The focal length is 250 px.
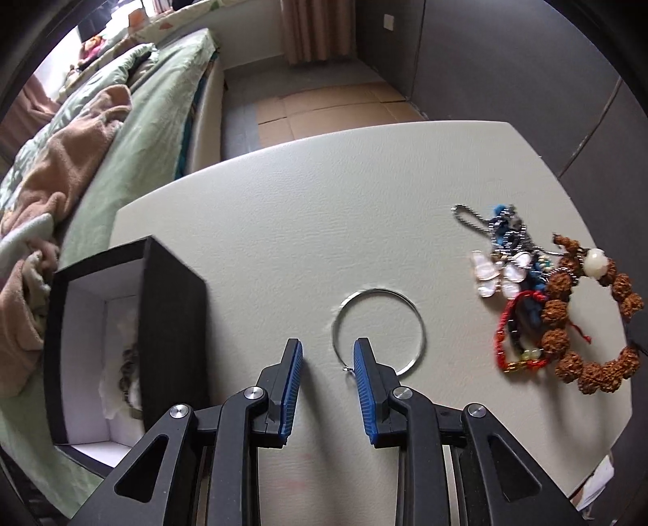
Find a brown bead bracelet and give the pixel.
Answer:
[558,311]

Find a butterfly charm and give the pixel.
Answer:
[496,277]

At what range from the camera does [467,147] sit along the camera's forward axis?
0.568ft

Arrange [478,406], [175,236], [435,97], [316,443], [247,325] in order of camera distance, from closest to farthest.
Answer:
[478,406]
[316,443]
[247,325]
[175,236]
[435,97]

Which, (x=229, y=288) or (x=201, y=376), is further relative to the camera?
(x=229, y=288)

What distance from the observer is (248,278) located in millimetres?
144

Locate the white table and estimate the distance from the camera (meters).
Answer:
(283, 222), 0.155 meters

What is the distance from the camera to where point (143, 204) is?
6.86 inches

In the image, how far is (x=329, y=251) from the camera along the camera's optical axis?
0.481 ft

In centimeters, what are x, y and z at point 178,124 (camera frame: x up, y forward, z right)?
(31.5, 36.1, -29.5)

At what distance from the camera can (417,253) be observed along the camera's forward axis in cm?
14.3

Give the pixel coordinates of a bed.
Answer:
(133, 133)

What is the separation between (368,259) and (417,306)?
0.039 metres

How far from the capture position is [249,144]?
82.4 centimetres

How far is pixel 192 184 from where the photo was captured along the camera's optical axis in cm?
17.6

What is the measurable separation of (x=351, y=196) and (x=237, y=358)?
12.3 cm

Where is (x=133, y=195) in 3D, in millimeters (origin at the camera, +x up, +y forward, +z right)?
(101, 216, -226)

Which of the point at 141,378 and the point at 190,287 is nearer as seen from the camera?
the point at 141,378

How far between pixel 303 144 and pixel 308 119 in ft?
2.838

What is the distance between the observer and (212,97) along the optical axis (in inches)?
25.33

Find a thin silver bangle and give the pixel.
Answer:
[421, 323]

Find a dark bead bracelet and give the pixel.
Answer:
[129,366]

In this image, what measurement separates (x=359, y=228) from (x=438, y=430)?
121 mm
